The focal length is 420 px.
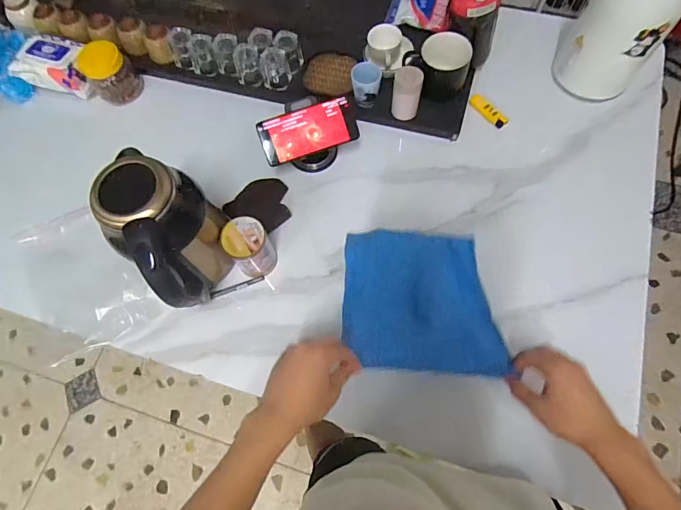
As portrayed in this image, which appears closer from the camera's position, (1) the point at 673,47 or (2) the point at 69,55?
(2) the point at 69,55

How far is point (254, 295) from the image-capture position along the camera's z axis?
708 mm

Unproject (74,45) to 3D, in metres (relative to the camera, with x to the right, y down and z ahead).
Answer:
(-0.530, -0.416, 0.828)

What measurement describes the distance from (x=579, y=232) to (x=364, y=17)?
984mm

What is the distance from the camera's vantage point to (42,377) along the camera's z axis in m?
1.322

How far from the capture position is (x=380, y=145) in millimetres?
788

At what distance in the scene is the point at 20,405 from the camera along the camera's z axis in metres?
1.294

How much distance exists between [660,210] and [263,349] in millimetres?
1544

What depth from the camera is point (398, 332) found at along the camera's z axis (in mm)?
577

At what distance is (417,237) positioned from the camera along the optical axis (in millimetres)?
661

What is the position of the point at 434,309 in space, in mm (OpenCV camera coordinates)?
(136, 78, 600)

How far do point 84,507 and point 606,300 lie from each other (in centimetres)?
145.0

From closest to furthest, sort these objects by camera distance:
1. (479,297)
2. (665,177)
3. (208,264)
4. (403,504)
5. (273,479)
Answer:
(403,504), (479,297), (208,264), (273,479), (665,177)

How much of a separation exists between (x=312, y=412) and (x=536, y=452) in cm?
38.2

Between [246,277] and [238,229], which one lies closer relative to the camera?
[238,229]

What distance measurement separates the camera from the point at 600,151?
77.2cm

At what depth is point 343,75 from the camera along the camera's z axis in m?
0.831

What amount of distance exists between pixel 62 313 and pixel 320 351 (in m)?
0.502

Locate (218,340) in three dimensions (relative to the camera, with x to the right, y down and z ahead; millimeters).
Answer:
(-200, 141, 683)

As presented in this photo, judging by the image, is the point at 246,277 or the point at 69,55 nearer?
the point at 246,277

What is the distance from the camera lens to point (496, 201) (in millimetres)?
725

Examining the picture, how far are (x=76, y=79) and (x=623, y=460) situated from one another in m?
1.043

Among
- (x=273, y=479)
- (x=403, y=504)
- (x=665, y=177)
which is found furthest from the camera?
(x=665, y=177)
